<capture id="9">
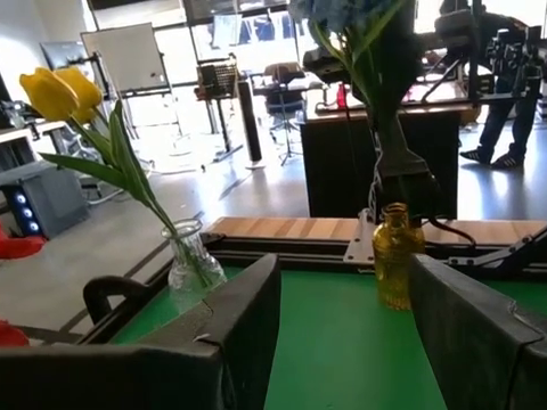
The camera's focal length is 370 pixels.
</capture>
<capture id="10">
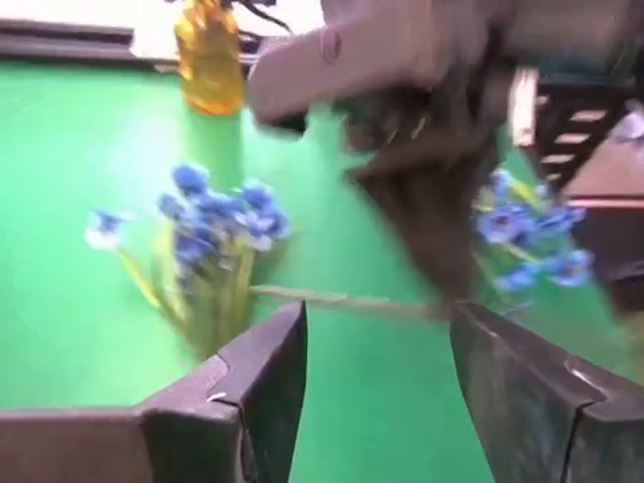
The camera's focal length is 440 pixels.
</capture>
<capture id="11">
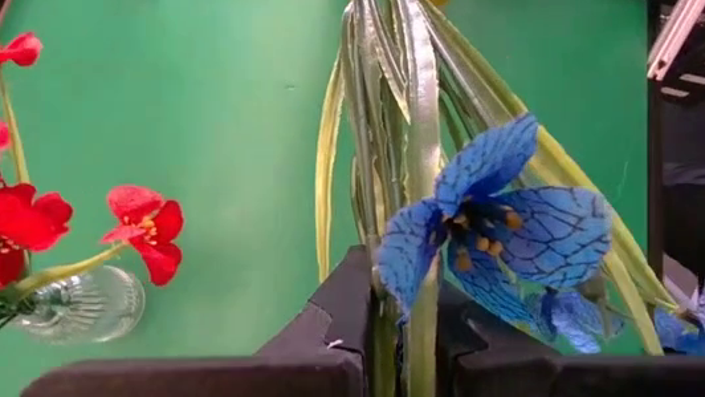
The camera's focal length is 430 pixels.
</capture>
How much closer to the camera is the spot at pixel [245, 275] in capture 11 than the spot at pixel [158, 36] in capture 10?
0.12 m
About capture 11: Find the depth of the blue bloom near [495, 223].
0.08 m
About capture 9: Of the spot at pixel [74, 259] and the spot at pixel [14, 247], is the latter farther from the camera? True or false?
false
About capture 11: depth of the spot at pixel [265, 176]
0.43 m
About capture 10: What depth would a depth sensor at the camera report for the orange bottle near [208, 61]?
0.43 m
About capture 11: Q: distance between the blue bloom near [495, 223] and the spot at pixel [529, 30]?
0.51 m
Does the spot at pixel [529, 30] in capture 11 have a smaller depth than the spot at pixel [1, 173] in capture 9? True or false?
true
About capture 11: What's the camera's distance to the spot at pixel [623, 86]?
0.51 m
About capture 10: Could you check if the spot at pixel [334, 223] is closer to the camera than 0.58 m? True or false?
true
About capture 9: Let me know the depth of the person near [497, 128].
2.96 m
